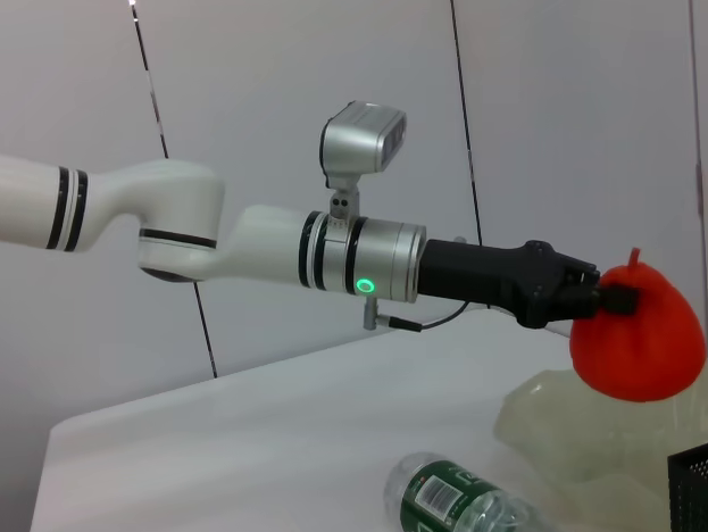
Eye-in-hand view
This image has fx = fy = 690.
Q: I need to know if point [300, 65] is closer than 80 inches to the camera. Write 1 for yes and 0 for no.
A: 1
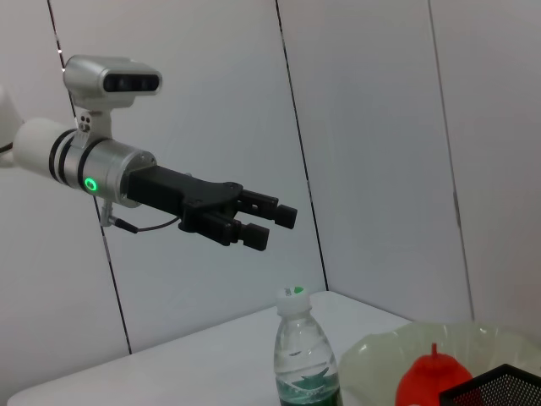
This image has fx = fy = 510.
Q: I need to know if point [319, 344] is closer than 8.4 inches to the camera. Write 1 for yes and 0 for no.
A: 0
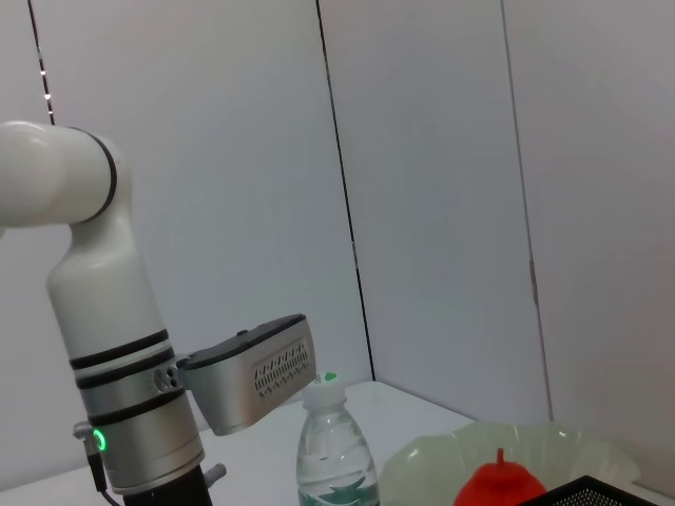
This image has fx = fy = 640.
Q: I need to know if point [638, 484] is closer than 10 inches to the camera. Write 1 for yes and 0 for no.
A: 0
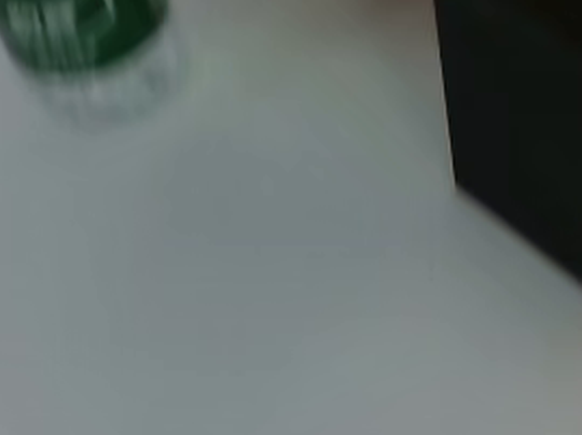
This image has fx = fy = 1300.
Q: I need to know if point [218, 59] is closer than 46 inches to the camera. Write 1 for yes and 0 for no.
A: 1
